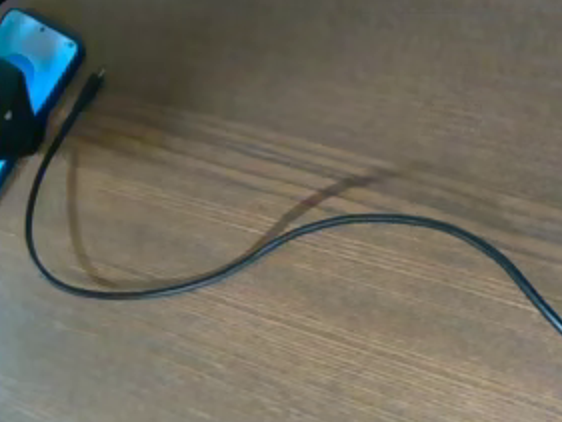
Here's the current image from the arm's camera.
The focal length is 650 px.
What's the distance from my viewpoint to the point at (x=345, y=121)?
(a) 18.0 centimeters
(b) 178.7 centimeters
(c) 38.7 centimeters
(d) 83.1 centimeters
=> (c)
How far would I have to move to get from the point at (x=207, y=395) to the point at (x=75, y=239) in a straight line?
(a) 13.1 centimeters
(b) 19.6 centimeters
(c) 8.8 centimeters
=> (a)
I want to know how far the point at (x=465, y=51) is from the camera.
(a) 20.9 centimeters
(b) 11.4 centimeters
(c) 38.3 centimeters
=> (c)
Any idea how far the point at (x=465, y=51) is from the point at (x=187, y=269)?
(a) 31.4 centimeters
(b) 20.3 centimeters
(c) 48.5 centimeters
=> (b)
